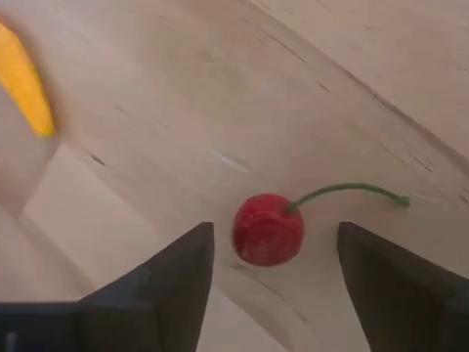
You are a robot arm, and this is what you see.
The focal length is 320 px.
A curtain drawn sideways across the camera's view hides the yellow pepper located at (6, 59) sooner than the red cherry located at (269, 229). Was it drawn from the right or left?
left
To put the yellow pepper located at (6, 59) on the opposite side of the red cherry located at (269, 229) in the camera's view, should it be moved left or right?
right
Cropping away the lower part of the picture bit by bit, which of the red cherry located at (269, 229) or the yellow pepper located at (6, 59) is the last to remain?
the yellow pepper
